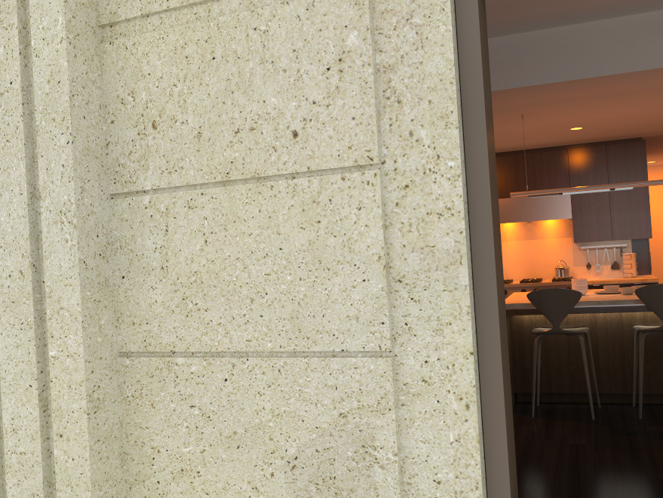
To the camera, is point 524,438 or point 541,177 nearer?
point 524,438

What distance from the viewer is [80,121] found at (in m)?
2.18

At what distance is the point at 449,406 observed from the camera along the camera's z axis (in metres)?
1.86

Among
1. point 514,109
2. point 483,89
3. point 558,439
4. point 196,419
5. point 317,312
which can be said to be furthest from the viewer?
point 514,109

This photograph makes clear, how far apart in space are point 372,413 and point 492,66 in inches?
151

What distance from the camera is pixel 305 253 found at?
2.00m

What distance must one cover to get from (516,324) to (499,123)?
6.49 feet

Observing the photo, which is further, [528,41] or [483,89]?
[528,41]

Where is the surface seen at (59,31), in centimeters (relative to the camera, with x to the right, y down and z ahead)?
(-87, -70, 216)

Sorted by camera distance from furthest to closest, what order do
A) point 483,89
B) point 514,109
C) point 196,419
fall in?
point 514,109 > point 196,419 > point 483,89

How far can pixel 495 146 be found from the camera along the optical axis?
796 cm

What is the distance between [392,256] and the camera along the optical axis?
1915 millimetres

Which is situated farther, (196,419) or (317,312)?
(196,419)

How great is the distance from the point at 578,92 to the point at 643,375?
2.28 meters

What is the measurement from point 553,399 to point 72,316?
4765 millimetres

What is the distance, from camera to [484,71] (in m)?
1.90

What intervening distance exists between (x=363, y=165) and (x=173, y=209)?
2.17ft

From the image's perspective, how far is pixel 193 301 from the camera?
2.16 m

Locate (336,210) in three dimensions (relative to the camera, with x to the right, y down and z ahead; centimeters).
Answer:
(2, -11, 195)

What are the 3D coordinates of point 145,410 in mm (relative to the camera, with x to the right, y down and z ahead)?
(-618, 537, 2240)

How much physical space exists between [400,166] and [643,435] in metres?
3.79

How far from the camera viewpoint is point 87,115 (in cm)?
221

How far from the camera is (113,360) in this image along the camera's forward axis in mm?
2258
